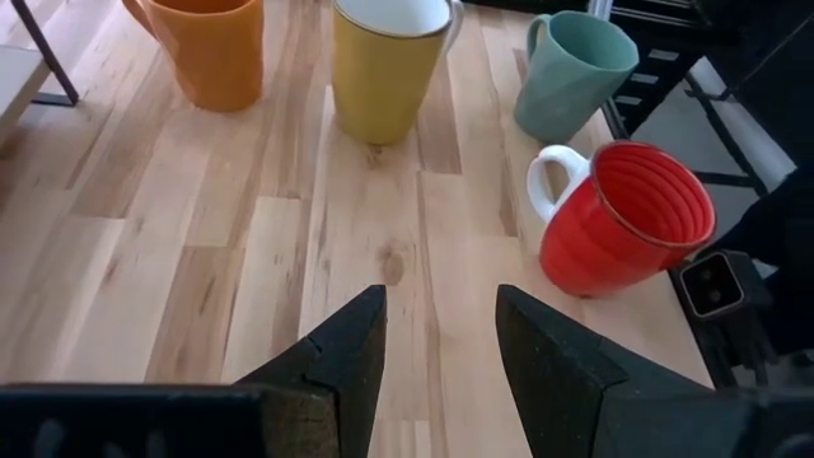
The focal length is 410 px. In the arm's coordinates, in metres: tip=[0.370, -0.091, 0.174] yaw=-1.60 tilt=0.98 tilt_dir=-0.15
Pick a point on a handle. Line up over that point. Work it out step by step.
Handle: pixel (555, 153)
Where the gripper would land: (376, 432)
Offset right in the image ≈ 0.113 m
Offset up in the image ≈ 0.172 m
Image right, in the arm's axes = (cos(yaw), sin(yaw)) = (cos(-1.60), sin(-1.60)) = (-0.029, -1.000)
Image up, in the arm's axes = (-sin(yaw), cos(yaw)) = (1.000, -0.029)
Move = offset right × image right + offset up × image up = 0.113 × (-0.029, -1.000) + 0.172 × (1.000, -0.029) = (0.169, -0.118) m
Goal = tip + move = (0.370, -0.091) + (0.169, -0.118) = (0.539, -0.209) m
Length of the move = √(0.169² + (-0.118)²) = 0.206 m
Lined up before moving (within 0.02 m)? 0.206 ≥ 0.02, so no
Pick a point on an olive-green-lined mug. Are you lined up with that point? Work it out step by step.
Olive-green-lined mug: pixel (394, 33)
Where the gripper would land: (376, 432)
Offset right in the image ≈ -0.011 m (measured in the arm's xy plane; from this camera angle, the point appears right of the landing spot)
Offset up in the image ≈ 0.231 m
Image right, in the arm's axes = (cos(yaw), sin(yaw)) = (cos(-1.60), sin(-1.60)) = (-0.029, -1.000)
Image up, in the arm's axes = (-sin(yaw), cos(yaw)) = (1.000, -0.029)
Move = offset right × image right + offset up × image up = -0.011 × (-0.029, -1.000) + 0.231 × (1.000, -0.029) = (0.231, 0.004) m
Goal = tip + move = (0.370, -0.091) + (0.231, 0.004) = (0.601, -0.087) m
Length of the move = √(0.231² + 0.004²) = 0.231 m
Lined up (within 0.02 m)? 0.231 ≥ 0.02, so no
